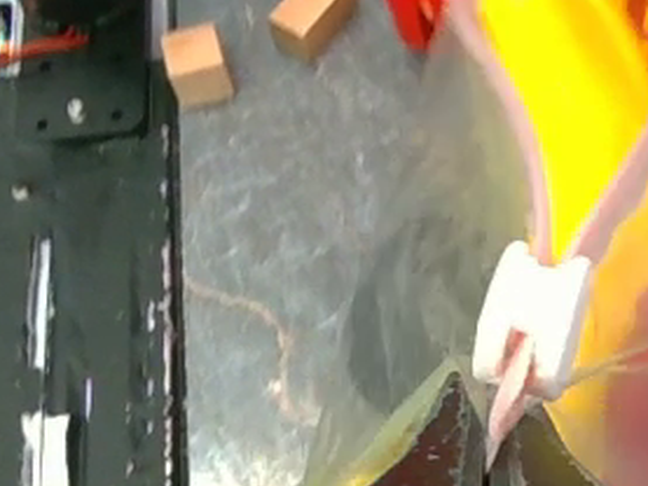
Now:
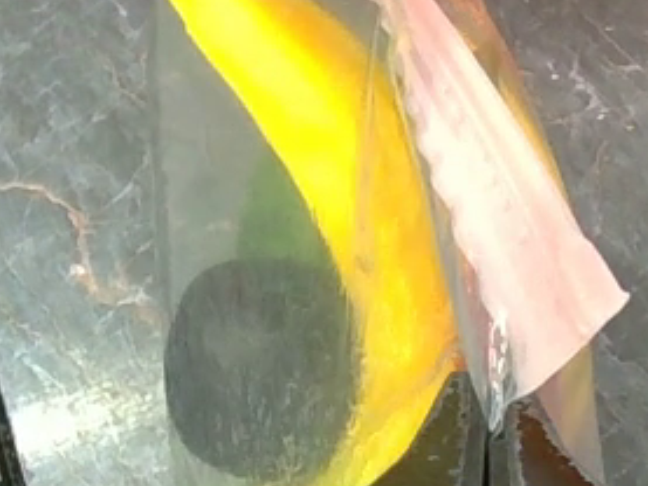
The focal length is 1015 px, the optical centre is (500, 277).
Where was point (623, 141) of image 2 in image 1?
out of view
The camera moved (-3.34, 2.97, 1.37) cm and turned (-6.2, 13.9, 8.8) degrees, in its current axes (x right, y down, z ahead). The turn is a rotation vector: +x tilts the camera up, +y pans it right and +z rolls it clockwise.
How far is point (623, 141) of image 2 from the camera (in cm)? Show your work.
Match in image 1: out of view, so can't triangulate
Estimated depth ≈ 50.5 cm
